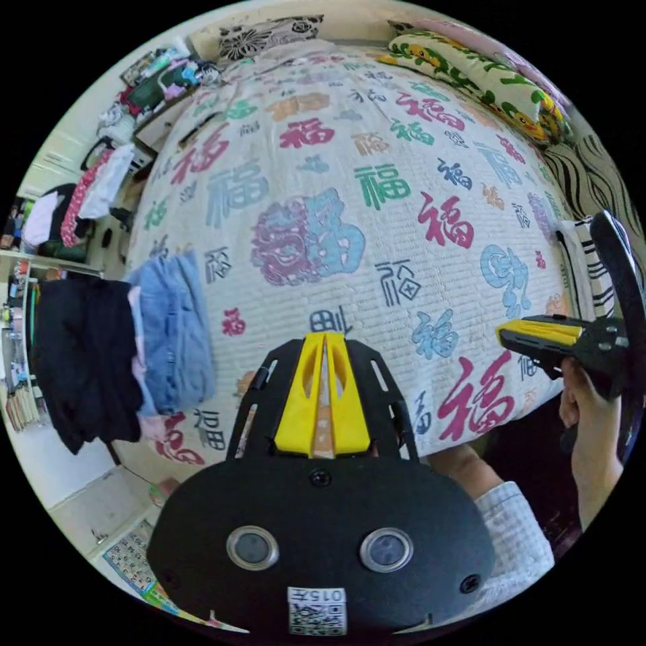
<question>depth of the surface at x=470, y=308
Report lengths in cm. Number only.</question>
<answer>28.3</answer>
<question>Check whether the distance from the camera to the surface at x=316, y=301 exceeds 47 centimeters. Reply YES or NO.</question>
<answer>NO</answer>
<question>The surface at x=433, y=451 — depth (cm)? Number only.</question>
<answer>29.8</answer>
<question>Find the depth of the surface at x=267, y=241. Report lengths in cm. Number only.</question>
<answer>31.9</answer>
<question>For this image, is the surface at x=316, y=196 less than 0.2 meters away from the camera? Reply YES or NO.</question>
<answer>NO</answer>
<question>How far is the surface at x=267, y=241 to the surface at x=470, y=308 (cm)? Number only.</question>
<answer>39.3</answer>
